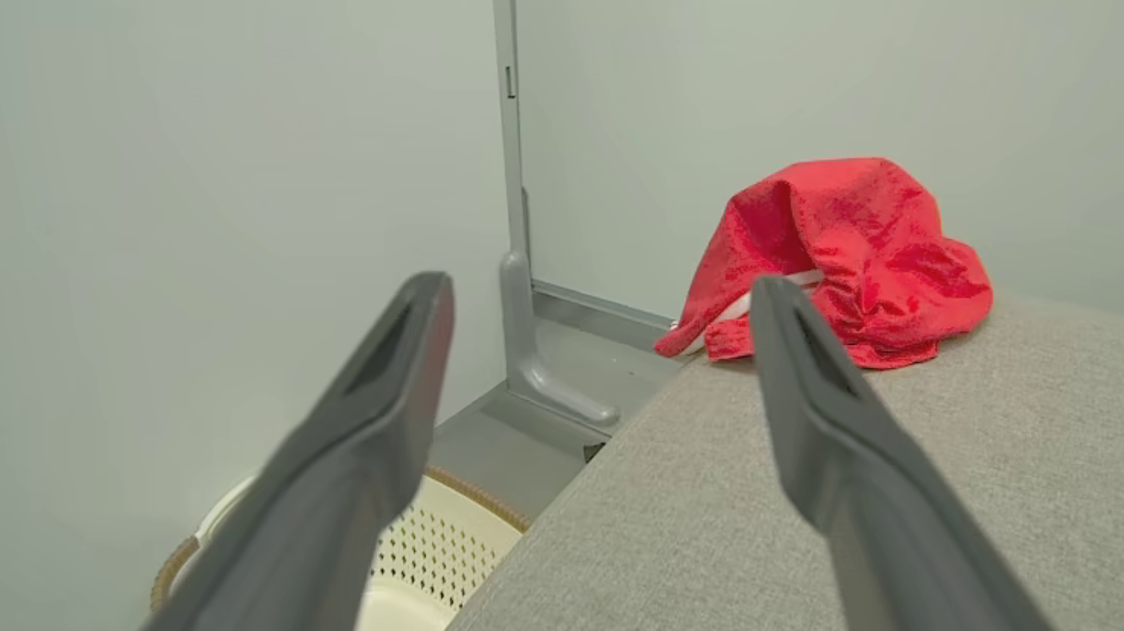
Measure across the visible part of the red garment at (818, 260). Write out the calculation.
Physical span ≈ 18.9 cm
Edges: (705, 254), (983, 269)
Apparent span = √((983 − 705)² + (269 − 254)²) = 278 px
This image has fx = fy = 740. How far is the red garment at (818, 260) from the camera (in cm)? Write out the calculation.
Depth = focal length × physical span ÷ apparent span = 740 × 18.9 ÷ 278 = 50.3 cm
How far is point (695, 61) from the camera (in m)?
0.924
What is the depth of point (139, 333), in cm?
54.9
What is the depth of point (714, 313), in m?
0.489
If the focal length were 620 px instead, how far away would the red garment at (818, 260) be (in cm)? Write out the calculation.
Depth = focal length × physical span ÷ apparent span = 620 × 18.9 ÷ 278 = 42.2 cm
